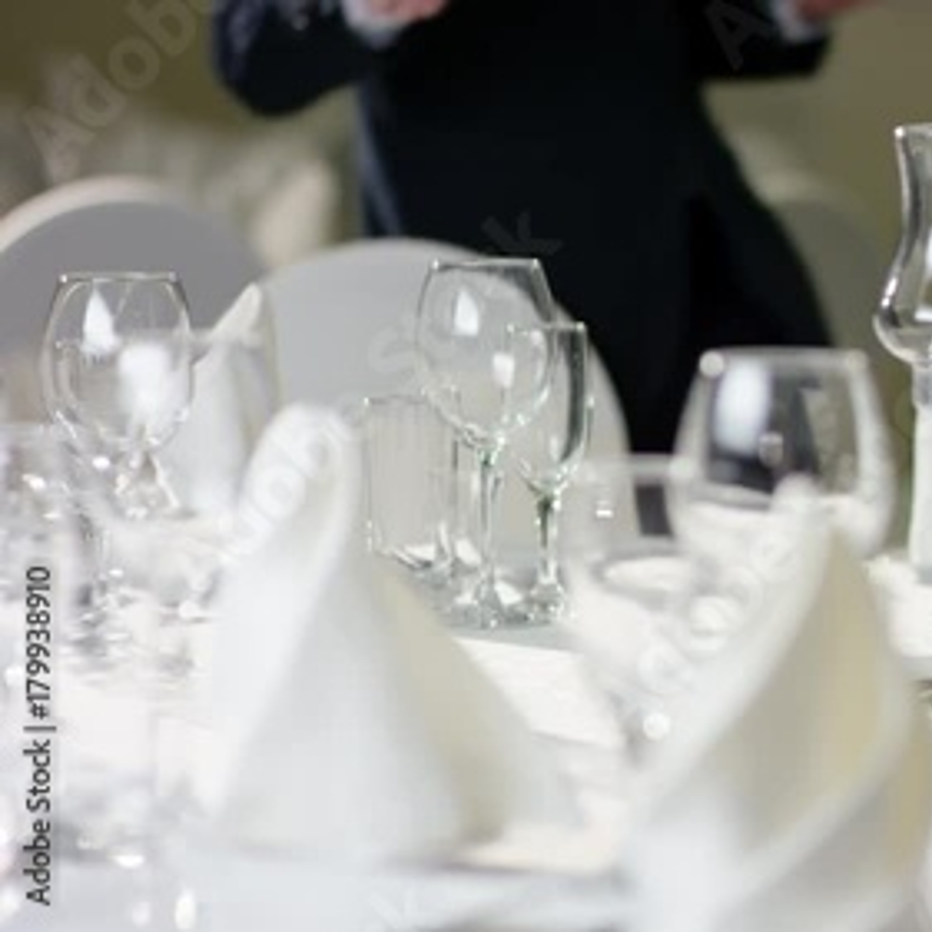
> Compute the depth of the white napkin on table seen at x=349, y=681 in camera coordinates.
~4 feet
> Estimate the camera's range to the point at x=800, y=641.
~4 feet
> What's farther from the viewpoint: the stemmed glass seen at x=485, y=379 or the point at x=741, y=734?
The stemmed glass seen at x=485, y=379
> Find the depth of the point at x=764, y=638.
~4 feet
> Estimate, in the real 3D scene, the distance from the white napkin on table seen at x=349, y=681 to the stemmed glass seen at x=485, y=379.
~2 feet
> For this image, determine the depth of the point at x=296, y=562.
~5 feet
